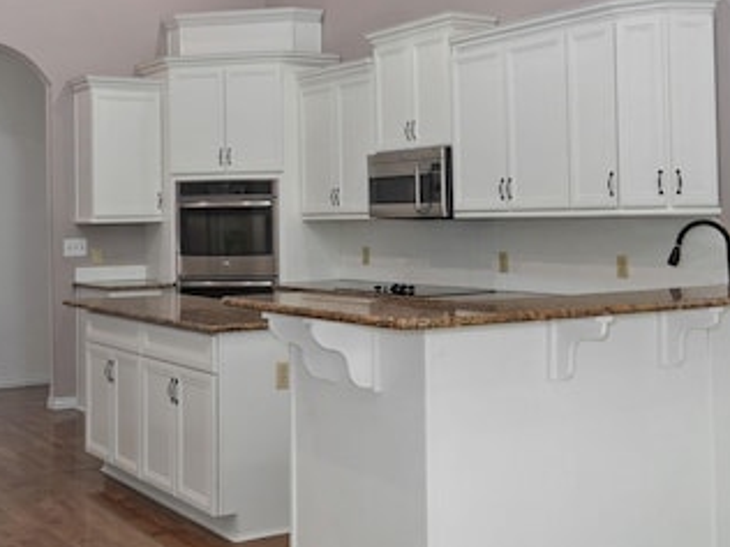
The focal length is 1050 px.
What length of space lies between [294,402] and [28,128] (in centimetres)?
608

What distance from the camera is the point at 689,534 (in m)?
3.43

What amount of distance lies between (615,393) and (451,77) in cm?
287

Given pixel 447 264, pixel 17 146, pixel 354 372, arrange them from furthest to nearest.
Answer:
1. pixel 17 146
2. pixel 447 264
3. pixel 354 372

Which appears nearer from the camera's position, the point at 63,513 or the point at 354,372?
the point at 354,372

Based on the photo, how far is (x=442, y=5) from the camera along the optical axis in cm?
645

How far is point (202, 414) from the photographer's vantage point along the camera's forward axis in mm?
4547

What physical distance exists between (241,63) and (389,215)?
176cm

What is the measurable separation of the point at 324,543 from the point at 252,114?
4384 mm

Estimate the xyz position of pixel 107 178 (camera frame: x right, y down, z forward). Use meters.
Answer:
(-1.82, -0.67, 7.35)

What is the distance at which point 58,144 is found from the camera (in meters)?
7.67

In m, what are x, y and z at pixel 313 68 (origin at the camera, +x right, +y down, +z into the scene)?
(-0.36, -1.43, 7.24)

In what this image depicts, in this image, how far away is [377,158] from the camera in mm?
6348

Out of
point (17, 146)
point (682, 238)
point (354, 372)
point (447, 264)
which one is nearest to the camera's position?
point (354, 372)

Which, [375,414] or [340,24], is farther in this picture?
[340,24]

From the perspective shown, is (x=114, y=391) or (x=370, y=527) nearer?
(x=370, y=527)

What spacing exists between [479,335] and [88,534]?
8.01 ft

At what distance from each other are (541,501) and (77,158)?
5.35 m

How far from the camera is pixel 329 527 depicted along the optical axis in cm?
325

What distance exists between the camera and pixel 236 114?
7.19 meters

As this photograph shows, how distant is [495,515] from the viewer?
298 centimetres

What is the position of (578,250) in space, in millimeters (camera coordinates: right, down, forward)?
(1118, -125, 5575)

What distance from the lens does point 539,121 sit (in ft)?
16.9
